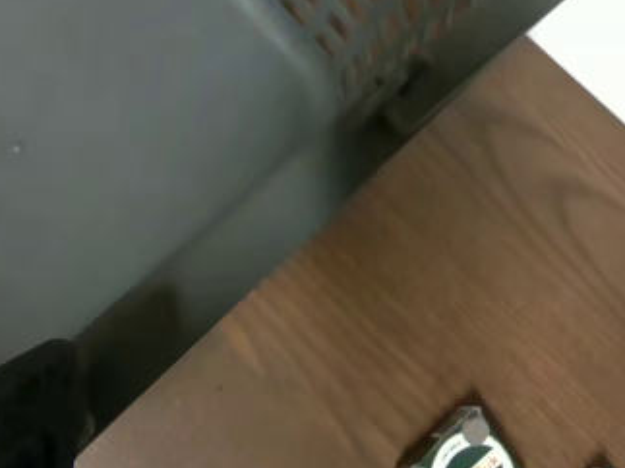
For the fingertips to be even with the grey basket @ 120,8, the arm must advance 0.319 metres.
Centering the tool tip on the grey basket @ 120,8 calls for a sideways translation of 0.163 metres to the left.
